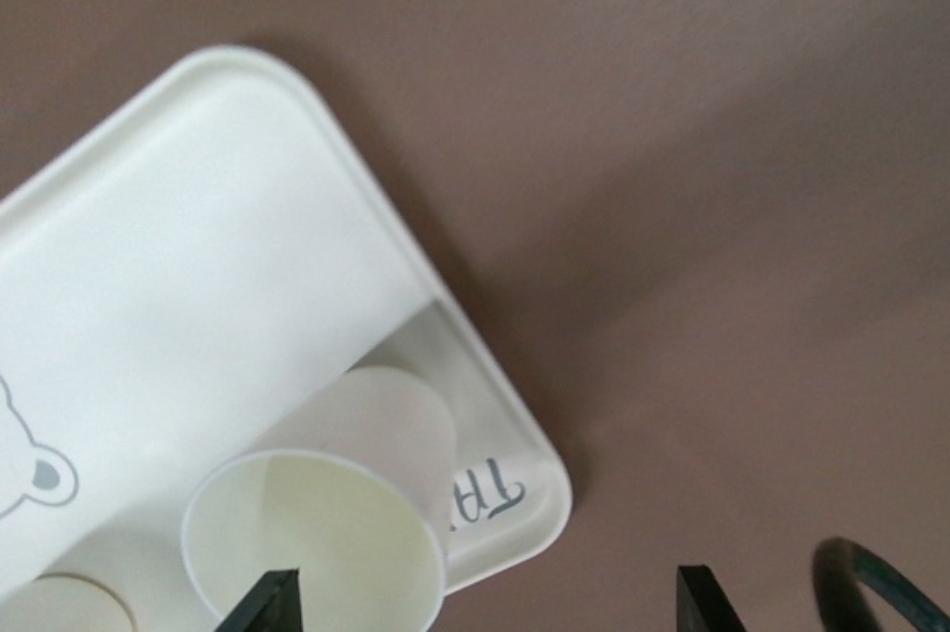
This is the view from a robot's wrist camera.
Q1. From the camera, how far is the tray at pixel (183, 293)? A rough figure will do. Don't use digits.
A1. Twenty-four centimetres.

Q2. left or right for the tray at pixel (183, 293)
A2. Left.

